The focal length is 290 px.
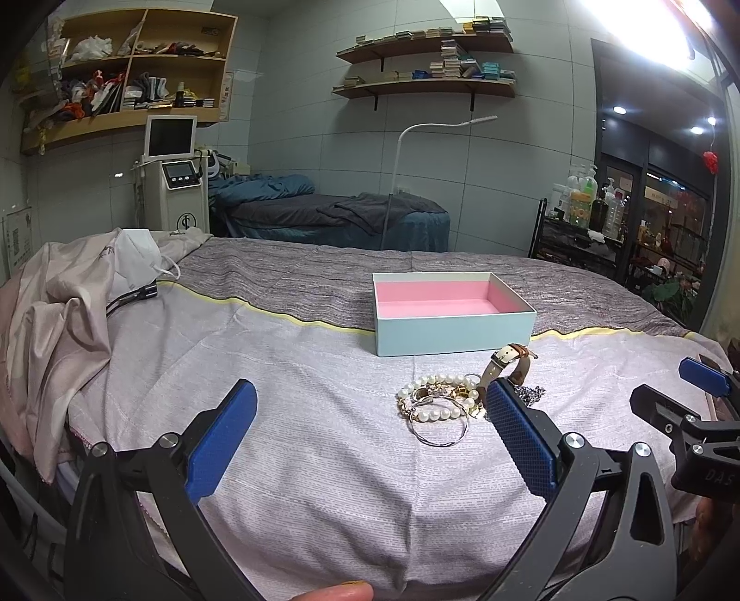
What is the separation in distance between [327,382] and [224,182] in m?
1.891

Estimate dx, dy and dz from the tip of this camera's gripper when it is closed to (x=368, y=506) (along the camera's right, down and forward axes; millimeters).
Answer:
(0, 105, 23)

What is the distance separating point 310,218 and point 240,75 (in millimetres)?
2426

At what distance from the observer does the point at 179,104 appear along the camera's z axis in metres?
1.171

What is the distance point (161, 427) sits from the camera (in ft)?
0.578

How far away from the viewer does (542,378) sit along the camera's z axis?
0.859 ft

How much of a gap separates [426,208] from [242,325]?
1.134 meters

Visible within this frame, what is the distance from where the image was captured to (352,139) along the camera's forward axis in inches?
72.30

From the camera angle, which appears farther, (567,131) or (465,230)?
(465,230)

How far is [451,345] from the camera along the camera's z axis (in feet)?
1.037

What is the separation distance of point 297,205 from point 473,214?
994 millimetres

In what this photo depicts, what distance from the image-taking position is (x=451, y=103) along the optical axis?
135.6 cm

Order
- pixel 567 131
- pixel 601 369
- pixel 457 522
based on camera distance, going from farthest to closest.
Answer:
1. pixel 567 131
2. pixel 601 369
3. pixel 457 522

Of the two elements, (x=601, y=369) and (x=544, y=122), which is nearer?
(x=601, y=369)

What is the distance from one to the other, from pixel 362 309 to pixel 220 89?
6.433 feet

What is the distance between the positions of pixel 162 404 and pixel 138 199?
1613mm

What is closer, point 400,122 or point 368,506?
point 368,506

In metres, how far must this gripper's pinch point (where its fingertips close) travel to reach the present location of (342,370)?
0.160

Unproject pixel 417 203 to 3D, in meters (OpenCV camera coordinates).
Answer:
(0.224, -0.440, 1.260)

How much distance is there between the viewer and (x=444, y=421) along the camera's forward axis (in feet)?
0.729

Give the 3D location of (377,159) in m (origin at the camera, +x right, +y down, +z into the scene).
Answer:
(0.057, -0.944, 1.777)

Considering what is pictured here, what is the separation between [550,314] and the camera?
389 mm

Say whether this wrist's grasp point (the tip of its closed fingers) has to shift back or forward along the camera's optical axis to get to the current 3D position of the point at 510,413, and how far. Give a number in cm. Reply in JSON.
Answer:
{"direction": "back", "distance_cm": 4.7}

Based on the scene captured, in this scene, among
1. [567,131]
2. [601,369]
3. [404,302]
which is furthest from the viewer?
[567,131]

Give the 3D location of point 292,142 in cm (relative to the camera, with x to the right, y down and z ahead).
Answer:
(-67.7, -138.0, 218.0)

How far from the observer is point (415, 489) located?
0.159m

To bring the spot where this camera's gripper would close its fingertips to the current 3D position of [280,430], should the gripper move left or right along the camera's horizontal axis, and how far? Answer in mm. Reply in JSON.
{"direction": "left", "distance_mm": 71}
